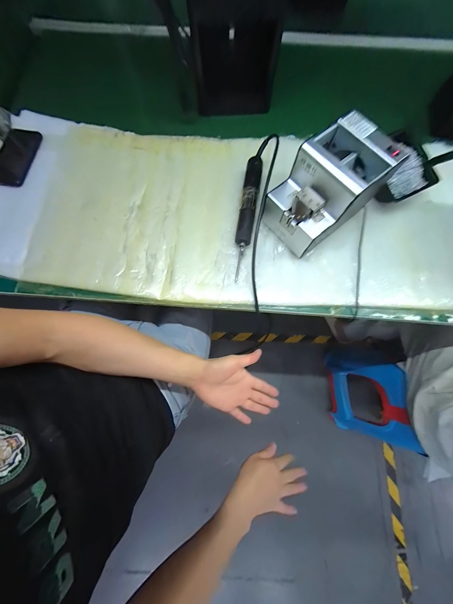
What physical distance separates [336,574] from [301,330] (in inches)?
47.05

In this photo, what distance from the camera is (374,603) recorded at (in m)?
0.892

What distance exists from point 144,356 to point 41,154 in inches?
23.63

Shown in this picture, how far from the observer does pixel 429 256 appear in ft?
1.484

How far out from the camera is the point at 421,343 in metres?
0.611

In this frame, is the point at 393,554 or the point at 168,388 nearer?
the point at 168,388

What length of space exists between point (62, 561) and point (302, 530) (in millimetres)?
1606

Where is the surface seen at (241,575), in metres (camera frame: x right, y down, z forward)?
(0.094, 1.664, 1.247)

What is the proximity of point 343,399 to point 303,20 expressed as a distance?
1.485 metres

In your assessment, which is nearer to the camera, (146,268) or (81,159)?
(146,268)

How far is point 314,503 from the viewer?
1218 mm

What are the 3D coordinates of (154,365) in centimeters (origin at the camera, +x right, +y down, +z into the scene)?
(-11.7, 10.4, 33.3)

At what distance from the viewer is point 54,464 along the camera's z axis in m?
0.210

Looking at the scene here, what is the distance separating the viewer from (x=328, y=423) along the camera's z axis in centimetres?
107.4

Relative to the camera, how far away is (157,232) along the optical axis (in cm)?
45.3

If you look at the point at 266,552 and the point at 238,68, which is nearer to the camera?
the point at 238,68

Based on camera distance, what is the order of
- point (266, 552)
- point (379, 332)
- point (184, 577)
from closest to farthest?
point (184, 577) → point (379, 332) → point (266, 552)

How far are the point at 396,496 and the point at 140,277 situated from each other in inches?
61.15

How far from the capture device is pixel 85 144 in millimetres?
526

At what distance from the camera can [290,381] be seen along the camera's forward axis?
1127 mm

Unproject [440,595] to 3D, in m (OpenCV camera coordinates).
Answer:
(1.065, 1.457, 1.018)

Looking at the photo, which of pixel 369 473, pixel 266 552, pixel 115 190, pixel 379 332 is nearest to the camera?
pixel 115 190

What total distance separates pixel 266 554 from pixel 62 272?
1.864 meters
